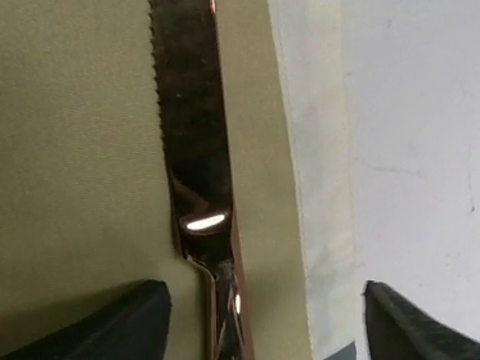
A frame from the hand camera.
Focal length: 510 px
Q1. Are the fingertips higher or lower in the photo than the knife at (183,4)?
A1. lower

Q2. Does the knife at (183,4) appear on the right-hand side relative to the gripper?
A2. no

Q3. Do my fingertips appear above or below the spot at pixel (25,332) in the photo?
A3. above

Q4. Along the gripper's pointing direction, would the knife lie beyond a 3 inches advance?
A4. no

